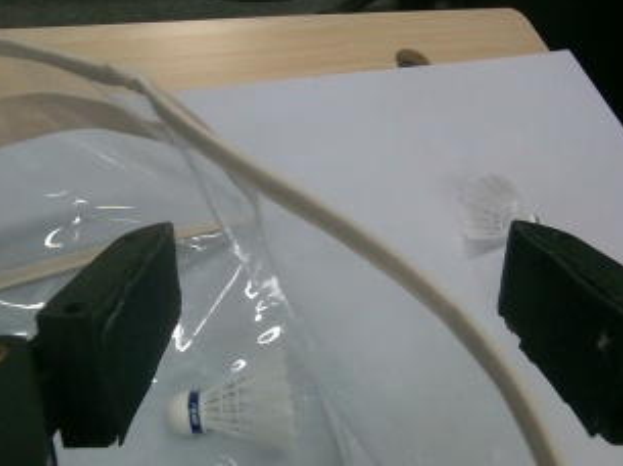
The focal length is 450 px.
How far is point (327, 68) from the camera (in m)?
0.483
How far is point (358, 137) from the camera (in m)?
0.427
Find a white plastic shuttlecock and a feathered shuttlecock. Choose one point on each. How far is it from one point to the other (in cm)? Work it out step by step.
White plastic shuttlecock: pixel (493, 205), depth ≈ 39.7 cm
Feathered shuttlecock: pixel (244, 409), depth ≈ 29.8 cm
Difference in the image plane ≈ 25.4 cm
Depth difference = 39.7 − 29.8 = 9.9 cm
Total distance = √(difference in the image plane² + depth difference²) = √(25.4² + 9.9²) = 27.3 cm
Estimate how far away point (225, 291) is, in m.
0.328
